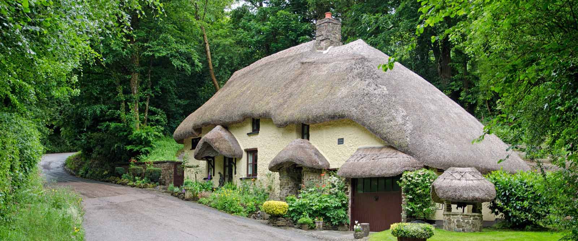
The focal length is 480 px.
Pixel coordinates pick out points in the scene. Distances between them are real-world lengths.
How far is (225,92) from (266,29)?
10769 mm

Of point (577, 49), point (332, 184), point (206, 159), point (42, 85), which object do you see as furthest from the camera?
point (206, 159)

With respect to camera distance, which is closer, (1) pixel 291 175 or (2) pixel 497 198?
(2) pixel 497 198

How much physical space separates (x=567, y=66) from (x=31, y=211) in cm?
1147

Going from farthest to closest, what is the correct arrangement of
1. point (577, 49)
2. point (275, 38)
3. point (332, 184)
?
point (275, 38)
point (332, 184)
point (577, 49)

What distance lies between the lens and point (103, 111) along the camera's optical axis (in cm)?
2817

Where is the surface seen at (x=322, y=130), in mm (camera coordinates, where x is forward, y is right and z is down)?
(18594, 1285, 393)

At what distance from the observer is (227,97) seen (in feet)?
78.6

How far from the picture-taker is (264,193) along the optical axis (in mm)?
20078

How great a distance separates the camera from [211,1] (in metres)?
35.4

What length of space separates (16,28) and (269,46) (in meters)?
29.9

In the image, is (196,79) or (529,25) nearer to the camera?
(529,25)

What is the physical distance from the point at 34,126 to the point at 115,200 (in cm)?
631

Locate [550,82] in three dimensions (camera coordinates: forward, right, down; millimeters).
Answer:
(7441, 4066, -584)

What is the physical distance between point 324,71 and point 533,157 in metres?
12.3

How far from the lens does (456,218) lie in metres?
13.9

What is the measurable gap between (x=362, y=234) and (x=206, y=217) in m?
5.33

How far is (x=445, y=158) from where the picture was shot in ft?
51.1

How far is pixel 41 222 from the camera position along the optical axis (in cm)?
1076

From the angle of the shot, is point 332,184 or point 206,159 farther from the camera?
point 206,159

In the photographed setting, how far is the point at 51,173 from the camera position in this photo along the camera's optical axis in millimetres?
29594

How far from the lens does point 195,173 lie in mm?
24641

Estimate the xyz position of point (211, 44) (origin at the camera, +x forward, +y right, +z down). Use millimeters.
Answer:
(33844, -5456, -5393)
